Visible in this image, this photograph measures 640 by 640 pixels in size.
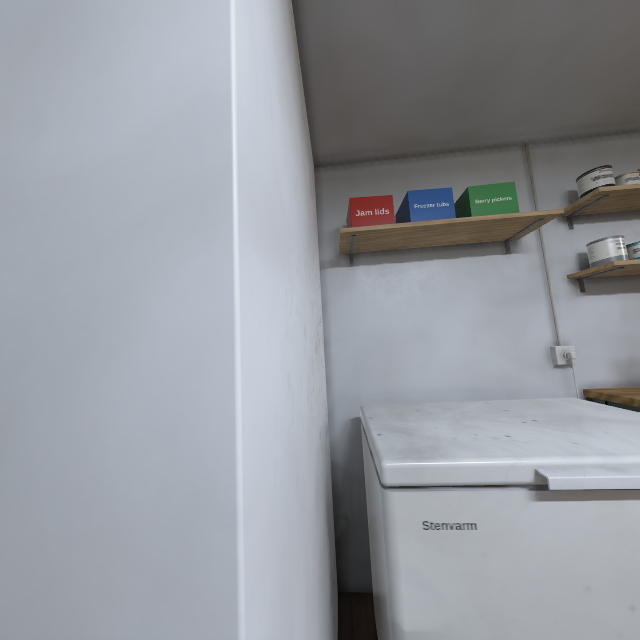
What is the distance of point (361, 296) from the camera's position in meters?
1.201

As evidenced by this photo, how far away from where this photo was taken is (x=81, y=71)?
0.205 meters

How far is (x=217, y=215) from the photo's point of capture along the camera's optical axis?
0.590 ft

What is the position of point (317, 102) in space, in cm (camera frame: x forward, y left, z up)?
(95.3, 1.0, 89.2)

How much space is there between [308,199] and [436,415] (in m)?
0.895

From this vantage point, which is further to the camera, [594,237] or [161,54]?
[594,237]

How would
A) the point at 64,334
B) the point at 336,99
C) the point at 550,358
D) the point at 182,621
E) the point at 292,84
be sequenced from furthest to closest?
1. the point at 550,358
2. the point at 336,99
3. the point at 292,84
4. the point at 64,334
5. the point at 182,621

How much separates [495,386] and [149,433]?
1362 millimetres

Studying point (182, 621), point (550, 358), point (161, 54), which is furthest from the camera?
point (550, 358)

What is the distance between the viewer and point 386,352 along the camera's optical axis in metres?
1.161

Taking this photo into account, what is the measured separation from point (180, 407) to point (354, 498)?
124.7 centimetres

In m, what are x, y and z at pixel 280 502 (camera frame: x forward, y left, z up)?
(0.247, 0.042, -0.194)

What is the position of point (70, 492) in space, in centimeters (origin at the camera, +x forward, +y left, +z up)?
(16.5, 17.8, -12.3)

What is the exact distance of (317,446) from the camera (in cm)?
62.1

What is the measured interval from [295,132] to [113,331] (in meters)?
0.619

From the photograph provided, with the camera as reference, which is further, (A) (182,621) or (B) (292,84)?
(B) (292,84)

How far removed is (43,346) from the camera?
179mm

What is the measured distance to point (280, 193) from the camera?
0.346 metres

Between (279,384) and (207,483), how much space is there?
0.403ft

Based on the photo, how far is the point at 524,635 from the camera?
1.568 feet

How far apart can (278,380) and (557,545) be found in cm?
71.8

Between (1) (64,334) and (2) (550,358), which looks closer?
(1) (64,334)

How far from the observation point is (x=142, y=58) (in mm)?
201
